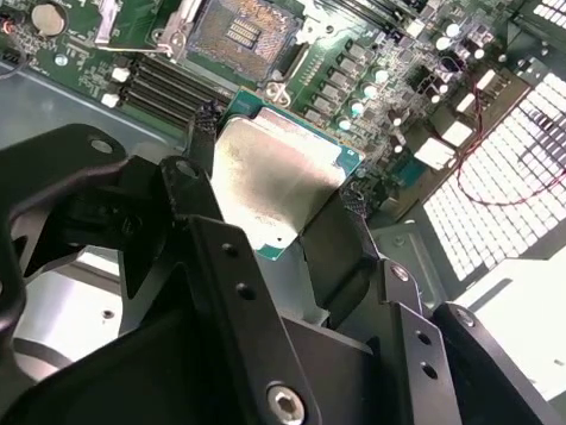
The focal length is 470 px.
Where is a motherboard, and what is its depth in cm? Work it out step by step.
Position in the image: (360, 25)
Endpoints: (1, 48), (504, 48)
Span in the image = 504 - 1 = 503 px
Real span: about 32.9 cm
Distance = focal length * real span / span in the image = 470 * 32.9 / 503 = 30.7 cm
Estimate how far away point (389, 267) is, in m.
0.120
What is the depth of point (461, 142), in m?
0.311
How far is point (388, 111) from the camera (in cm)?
33.0
